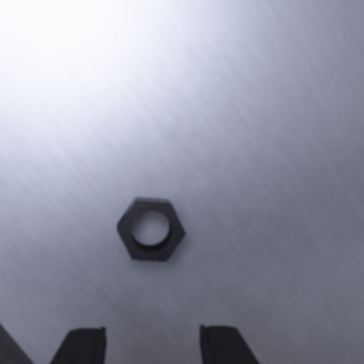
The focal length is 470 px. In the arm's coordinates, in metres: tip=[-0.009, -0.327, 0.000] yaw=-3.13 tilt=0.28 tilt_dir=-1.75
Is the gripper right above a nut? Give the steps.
Nut: at (159, 247)
Where the gripper would land: (145, 286)
Offset right in the image ≈ 0.003 m
Offset up in the image ≈ 0.013 m
Image right, in the arm's axes = (cos(yaw), sin(yaw)) = (cos(-3.13), sin(-3.13)) = (-1.000, -0.012)
Image up, in the arm's axes = (-sin(yaw), cos(yaw)) = (0.012, -1.000)
Move = offset right × image right + offset up × image up = 0.003 × (-1.000, -0.012) + 0.013 × (0.012, -1.000) = (-0.003, -0.013) m
Target = tip + move = (-0.009, -0.327) + (-0.003, -0.013) = (-0.012, -0.340) m
Distance to move = √((-0.003)² + (-0.013)²) = 0.013 m
Lined up (within 0.02 m)? 0.013 < 0.02, so yes
